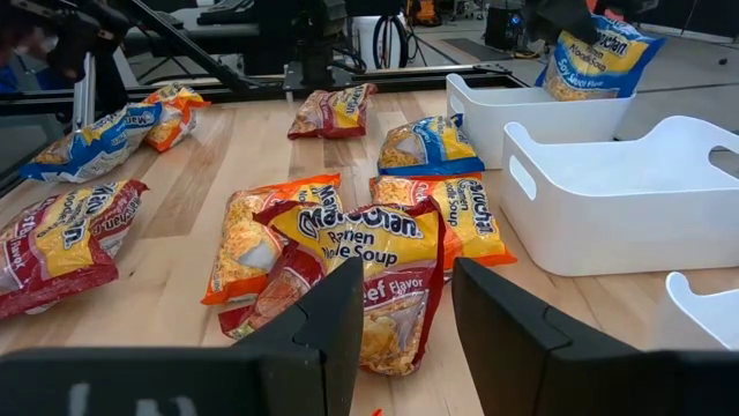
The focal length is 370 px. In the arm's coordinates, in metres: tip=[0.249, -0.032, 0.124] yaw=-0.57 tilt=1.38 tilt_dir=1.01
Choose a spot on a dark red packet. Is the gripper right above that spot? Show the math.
Dark red packet: at (359, 247)
Going straight down, the gripper lands: below the picture
Error right in the picture ≈ -0.022 m
Error up in the picture ≈ 0.100 m
Picture right, in the arm's axes = (cos(yaw), sin(yaw)) = (cos(-0.57), sin(-0.57)) = (0.842, -0.540)
Picture up, in the arm's axes = (-sin(yaw), cos(yaw)) = (0.540, 0.842)
Move = error right × picture right + error up × picture up = -0.022 × (0.842, -0.540) + 0.100 × (0.540, 0.842) = (0.035, 0.096) m
Target = tip + move = (0.249, -0.032) + (0.035, 0.096) = (0.284, 0.064) m
Length of the move = √(0.035² + 0.096²) = 0.102 m
Lined up (within 0.02 m)? 0.102 ≥ 0.02, so no
